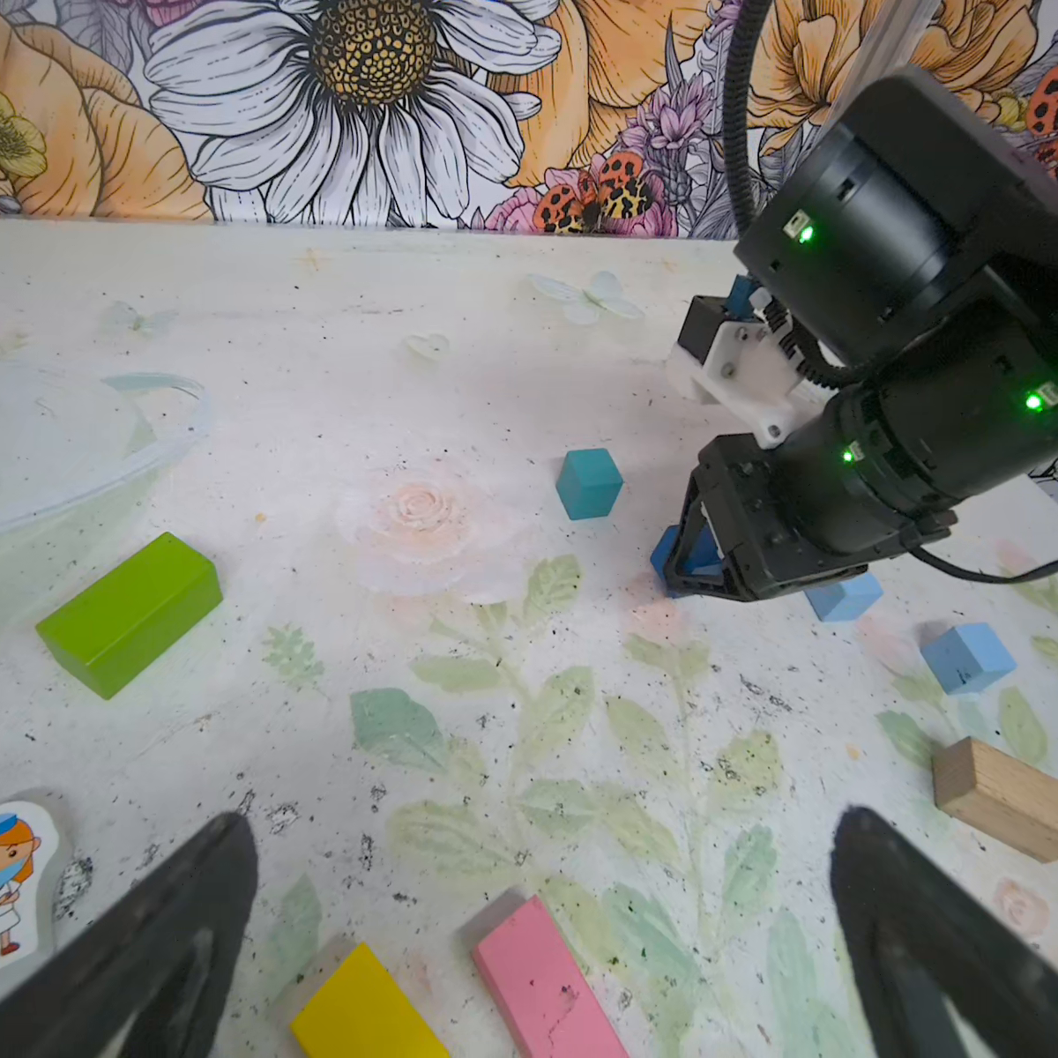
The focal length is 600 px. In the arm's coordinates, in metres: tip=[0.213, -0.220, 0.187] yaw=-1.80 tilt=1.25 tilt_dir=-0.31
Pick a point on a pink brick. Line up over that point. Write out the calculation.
Pink brick: at (548, 989)
Where the gripper would land: (428, 1013)
Offset right in the picture ≈ 0.042 m
Offset up in the picture ≈ 0.006 m
Picture right, in the arm's axes = (cos(yaw), sin(yaw)) = (cos(-1.80), sin(-1.80)) = (-0.227, -0.974)
Picture up, in the arm's axes = (-sin(yaw), cos(yaw)) = (0.974, -0.227)
Move = offset right · picture right + offset up · picture up = 0.042 · (-0.227, -0.974) + 0.006 · (0.974, -0.227) = (-0.004, -0.042) m
Target = tip + move = (0.213, -0.220) + (-0.004, -0.042) = (0.209, -0.262) m
Length of the move = √((-0.004)² + (-0.042)²) = 0.042 m
Already lined up (within 0.02 m)? 0.042 ≥ 0.02, so no
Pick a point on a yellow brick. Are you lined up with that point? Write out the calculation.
Yellow brick: at (363, 1011)
Where the gripper would land: (428, 1013)
Offset right in the picture ≈ -0.022 m
Offset up in the picture ≈ -0.001 m
Picture right, in the arm's axes = (cos(yaw), sin(yaw)) = (cos(-1.80), sin(-1.80)) = (-0.227, -0.974)
Picture up, in the arm's axes = (-sin(yaw), cos(yaw)) = (0.974, -0.227)
Move = offset right · picture right + offset up · picture up = -0.022 · (-0.227, -0.974) + (-0.001) · (0.974, -0.227) = (0.004, 0.022) m
Target = tip + move = (0.213, -0.220) + (0.004, 0.022) = (0.217, -0.198) m
Length of the move = √(0.004² + 0.022²) = 0.022 m
Lined up (within 0.02 m)? 0.022 ≥ 0.02, so no
